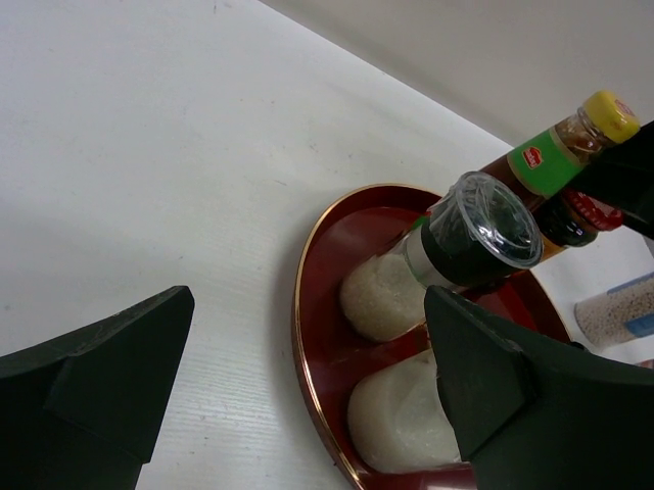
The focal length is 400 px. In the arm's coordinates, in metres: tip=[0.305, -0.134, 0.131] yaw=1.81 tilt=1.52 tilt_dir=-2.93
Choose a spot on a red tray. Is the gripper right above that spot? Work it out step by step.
Red tray: pixel (334, 357)
Spot straight below the gripper: (210, 383)
Offset right in the picture ≈ 0.082 m
Offset up in the picture ≈ 0.029 m
Picture right, in the arm's axes = (cos(yaw), sin(yaw)) = (cos(1.81), sin(1.81)) = (-0.237, 0.972)
Picture up, in the arm's axes = (-sin(yaw), cos(yaw)) = (-0.972, -0.237)
Move = offset right × picture right + offset up × picture up = 0.082 × (-0.237, 0.972) + 0.029 × (-0.972, -0.237) = (-0.048, 0.073) m
Goal = tip + move = (0.305, -0.134) + (-0.048, 0.073) = (0.257, -0.061) m
Length of the move = √((-0.048)² + 0.073²) = 0.087 m
Lined up (within 0.02 m)? 0.087 ≥ 0.02, so no
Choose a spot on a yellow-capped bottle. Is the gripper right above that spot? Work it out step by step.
Yellow-capped bottle: pixel (536, 168)
Spot straight below the gripper: (210, 383)
Offset right in the picture ≈ 0.147 m
Offset up in the picture ≈ 0.118 m
Picture right, in the arm's axes = (cos(yaw), sin(yaw)) = (cos(1.81), sin(1.81)) = (-0.237, 0.972)
Picture up, in the arm's axes = (-sin(yaw), cos(yaw)) = (-0.972, -0.237)
Move = offset right × picture right + offset up × picture up = 0.147 × (-0.237, 0.972) + 0.118 × (-0.972, -0.237) = (-0.150, 0.115) m
Goal = tip + move = (0.305, -0.134) + (-0.150, 0.115) = (0.155, -0.019) m
Length of the move = √((-0.150)² + 0.115²) = 0.189 m
Lined up (within 0.02 m)? 0.189 ≥ 0.02, so no
